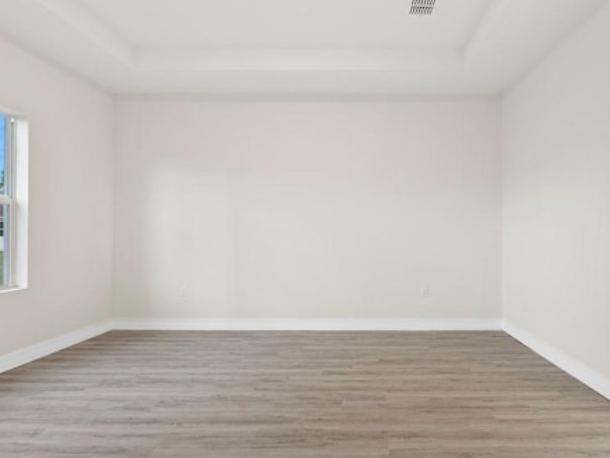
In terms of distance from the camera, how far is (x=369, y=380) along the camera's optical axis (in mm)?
3169

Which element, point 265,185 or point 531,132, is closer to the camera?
point 531,132

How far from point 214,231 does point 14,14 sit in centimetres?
265

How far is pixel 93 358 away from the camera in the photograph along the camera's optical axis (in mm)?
4030

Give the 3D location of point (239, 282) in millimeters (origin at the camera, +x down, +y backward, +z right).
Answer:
(652, -5003, -775)

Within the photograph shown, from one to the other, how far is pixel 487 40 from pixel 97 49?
3.52m

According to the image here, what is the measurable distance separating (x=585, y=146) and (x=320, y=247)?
9.79ft

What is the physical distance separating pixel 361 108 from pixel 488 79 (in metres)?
1.50

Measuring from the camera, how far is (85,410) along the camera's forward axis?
2900 millimetres

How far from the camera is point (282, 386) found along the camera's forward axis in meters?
3.15

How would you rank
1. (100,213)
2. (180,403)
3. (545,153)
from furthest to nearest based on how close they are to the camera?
(100,213), (545,153), (180,403)

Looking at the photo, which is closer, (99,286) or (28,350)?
(28,350)

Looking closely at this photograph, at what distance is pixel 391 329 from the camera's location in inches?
187

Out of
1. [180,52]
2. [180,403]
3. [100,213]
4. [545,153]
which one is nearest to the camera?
[180,403]

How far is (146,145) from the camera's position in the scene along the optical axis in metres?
5.16

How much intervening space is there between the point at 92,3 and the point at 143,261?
2.82 m

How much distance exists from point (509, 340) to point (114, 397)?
3774 mm

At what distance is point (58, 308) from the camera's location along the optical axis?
437 centimetres

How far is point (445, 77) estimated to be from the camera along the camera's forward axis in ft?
13.3

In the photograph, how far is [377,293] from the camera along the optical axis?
480 cm

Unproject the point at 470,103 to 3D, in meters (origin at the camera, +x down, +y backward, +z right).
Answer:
(-1.55, -4.66, 2.06)

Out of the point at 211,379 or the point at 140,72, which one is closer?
the point at 211,379

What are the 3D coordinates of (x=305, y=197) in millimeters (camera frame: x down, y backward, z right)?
(-388, -4918, 35)
